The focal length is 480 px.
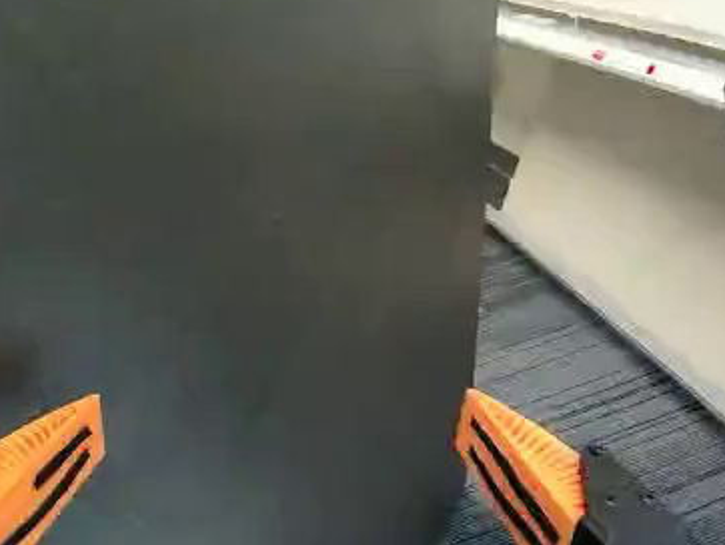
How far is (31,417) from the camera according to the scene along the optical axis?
0.16 meters

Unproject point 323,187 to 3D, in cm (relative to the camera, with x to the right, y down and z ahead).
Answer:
(-2.6, -5.3, 30.3)

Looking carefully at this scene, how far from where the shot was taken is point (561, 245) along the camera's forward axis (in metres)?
1.49

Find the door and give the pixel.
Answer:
(113, 157)

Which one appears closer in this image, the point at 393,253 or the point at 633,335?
the point at 393,253

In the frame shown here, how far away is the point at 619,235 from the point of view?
1303mm

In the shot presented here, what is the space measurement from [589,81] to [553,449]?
133.5 centimetres

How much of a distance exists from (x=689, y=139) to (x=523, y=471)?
1.16 meters

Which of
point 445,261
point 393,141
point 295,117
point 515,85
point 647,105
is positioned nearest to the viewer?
point 295,117

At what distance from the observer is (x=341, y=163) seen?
12.41 inches

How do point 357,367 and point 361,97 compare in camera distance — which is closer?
point 361,97

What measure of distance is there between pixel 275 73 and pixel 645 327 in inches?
50.41

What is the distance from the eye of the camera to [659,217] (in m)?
1.19

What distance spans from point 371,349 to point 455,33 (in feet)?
0.90

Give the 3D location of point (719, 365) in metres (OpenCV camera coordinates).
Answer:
(0.731, 0.198, 1.133)

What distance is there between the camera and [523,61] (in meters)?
1.68

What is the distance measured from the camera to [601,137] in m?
1.30

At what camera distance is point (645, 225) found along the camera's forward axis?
1230mm
